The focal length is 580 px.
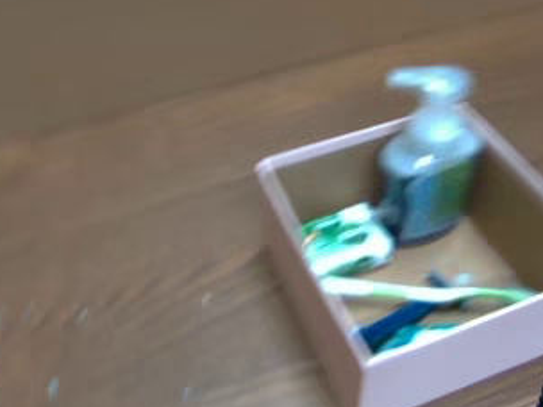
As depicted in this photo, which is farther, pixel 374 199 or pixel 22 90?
pixel 22 90

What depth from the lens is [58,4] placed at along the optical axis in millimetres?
567

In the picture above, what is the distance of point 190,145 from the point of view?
63.7cm

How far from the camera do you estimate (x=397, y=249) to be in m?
0.523

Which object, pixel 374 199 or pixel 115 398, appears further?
pixel 374 199

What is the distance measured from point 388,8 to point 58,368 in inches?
21.66

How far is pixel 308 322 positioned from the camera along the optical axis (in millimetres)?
463

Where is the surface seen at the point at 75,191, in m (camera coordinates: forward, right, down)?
(0.597, -0.203, -0.012)

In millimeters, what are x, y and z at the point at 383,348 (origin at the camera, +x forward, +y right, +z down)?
(446, 84, 109)

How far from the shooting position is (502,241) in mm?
498

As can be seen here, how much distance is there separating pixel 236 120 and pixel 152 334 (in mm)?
278

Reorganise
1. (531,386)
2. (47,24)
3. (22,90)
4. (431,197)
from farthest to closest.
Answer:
(22,90), (47,24), (431,197), (531,386)

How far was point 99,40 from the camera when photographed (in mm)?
610

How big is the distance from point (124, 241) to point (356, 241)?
217mm

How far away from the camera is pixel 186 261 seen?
528mm

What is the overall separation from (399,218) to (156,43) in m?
0.336

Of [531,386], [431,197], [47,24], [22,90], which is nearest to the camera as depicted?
[531,386]

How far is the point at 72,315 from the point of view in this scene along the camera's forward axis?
496mm

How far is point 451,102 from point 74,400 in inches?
14.13

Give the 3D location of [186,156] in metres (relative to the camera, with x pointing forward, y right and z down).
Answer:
(0.625, -0.092, -0.052)

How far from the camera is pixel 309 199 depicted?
1.671 feet

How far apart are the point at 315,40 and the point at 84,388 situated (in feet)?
1.557

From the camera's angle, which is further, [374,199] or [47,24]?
[47,24]
